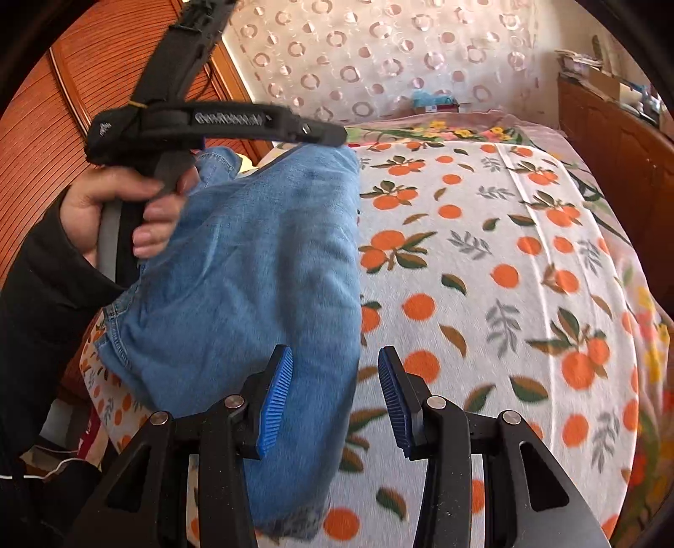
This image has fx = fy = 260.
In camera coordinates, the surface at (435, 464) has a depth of 5.2cm.
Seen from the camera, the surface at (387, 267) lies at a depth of 19.1cm.
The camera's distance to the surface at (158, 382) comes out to 12.4cm.
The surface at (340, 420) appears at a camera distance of 10.3cm.
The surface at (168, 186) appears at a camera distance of 13.1cm.
